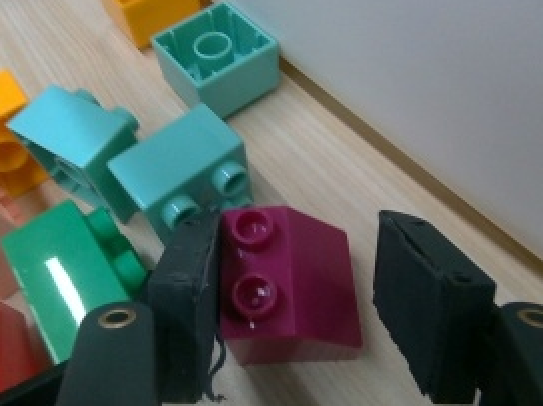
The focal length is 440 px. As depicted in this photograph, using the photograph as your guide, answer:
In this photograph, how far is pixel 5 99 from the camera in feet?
0.420

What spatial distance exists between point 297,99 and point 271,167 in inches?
1.25

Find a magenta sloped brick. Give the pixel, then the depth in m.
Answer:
(293, 285), 0.081 m

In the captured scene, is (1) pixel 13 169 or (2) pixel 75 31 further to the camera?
(2) pixel 75 31

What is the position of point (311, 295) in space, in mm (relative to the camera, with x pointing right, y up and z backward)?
(8, -18, -84)

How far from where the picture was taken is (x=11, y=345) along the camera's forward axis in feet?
0.349

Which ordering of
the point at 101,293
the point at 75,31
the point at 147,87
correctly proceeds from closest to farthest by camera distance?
1. the point at 101,293
2. the point at 147,87
3. the point at 75,31

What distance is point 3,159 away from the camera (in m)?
0.137

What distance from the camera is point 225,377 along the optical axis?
112 mm

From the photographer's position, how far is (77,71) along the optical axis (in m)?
0.178

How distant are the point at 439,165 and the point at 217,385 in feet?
0.275

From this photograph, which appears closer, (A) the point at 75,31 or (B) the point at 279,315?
(B) the point at 279,315

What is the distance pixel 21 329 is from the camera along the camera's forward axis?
11.5 cm

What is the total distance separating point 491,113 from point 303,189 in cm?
6.1

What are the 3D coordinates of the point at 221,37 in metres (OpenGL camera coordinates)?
(-0.017, 0.057, -0.151)

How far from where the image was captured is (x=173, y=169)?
0.110 m

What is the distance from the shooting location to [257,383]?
111mm

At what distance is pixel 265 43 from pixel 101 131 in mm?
64
